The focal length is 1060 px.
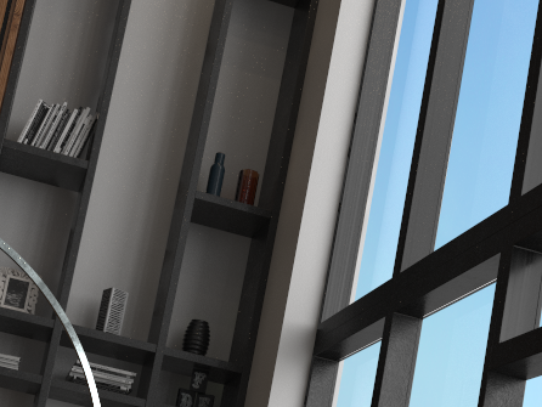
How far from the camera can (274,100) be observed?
614 cm

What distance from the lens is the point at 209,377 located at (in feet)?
17.8

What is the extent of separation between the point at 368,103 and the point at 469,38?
0.92 meters

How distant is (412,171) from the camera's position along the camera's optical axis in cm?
437

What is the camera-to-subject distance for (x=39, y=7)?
5891 millimetres

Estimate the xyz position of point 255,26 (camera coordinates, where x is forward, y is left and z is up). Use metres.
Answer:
(6.25, 0.10, 0.94)

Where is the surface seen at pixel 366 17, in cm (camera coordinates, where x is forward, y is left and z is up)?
(556, -44, 86)

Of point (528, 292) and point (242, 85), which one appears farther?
point (242, 85)

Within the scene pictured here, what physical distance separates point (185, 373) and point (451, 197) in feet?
6.14

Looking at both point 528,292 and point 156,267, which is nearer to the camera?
point 528,292

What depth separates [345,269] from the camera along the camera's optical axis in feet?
16.6

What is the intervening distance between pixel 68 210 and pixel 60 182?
15 cm

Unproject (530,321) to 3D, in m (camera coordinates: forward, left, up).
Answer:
(3.28, -0.77, -0.35)

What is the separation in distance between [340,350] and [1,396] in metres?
1.73

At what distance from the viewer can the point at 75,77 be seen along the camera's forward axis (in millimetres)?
5830

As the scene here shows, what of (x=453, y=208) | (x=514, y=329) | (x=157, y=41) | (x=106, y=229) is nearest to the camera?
(x=514, y=329)

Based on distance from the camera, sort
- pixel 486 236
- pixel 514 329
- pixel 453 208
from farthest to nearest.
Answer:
1. pixel 453 208
2. pixel 486 236
3. pixel 514 329

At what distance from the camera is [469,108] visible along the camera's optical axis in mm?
4295

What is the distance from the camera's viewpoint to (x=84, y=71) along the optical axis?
19.2 ft

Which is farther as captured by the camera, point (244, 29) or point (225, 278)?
point (244, 29)

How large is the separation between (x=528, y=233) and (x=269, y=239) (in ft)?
7.71

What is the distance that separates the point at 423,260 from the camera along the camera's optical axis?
398 cm

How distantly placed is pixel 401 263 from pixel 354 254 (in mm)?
916
